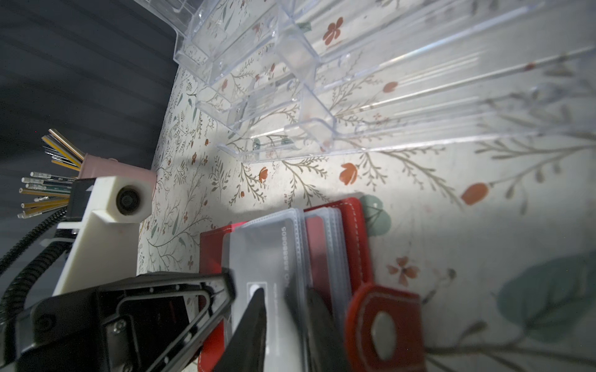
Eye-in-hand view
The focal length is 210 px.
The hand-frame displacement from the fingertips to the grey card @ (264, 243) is 14mm left, 13mm up and 22mm forward.
